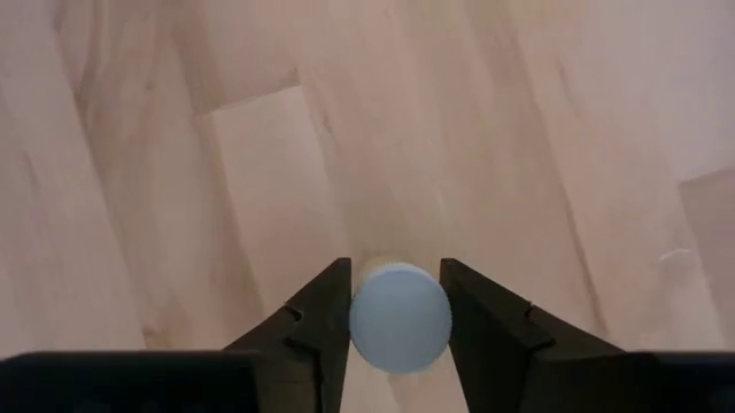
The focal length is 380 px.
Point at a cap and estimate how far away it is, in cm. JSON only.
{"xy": [399, 318], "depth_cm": 9.6}
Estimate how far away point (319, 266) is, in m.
0.15
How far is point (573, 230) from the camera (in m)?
0.16
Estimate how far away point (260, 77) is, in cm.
15.6
